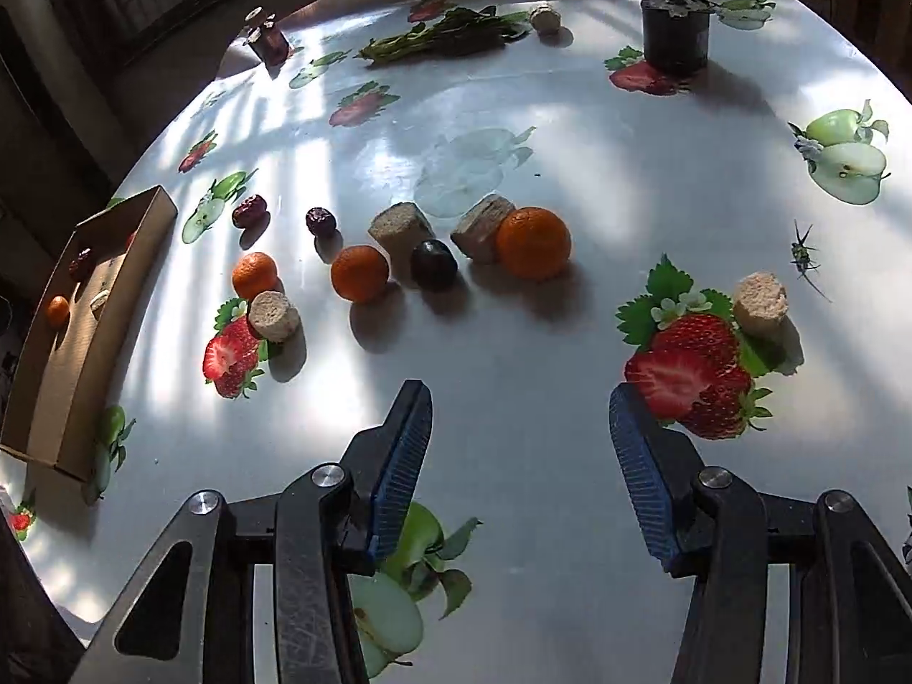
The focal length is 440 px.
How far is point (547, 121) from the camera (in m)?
0.31
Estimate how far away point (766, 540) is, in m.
0.06
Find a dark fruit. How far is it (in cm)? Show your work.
Position in the image: (430, 262)
Endpoints: (433, 239), (433, 290)
Size in pixels = 290 - 239 = 51 px
True size: about 2.6 cm
Depth = focal length * true size / size in pixels = 440 * 2.6 / 51 = 22.4 cm
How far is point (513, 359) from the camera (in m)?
0.20
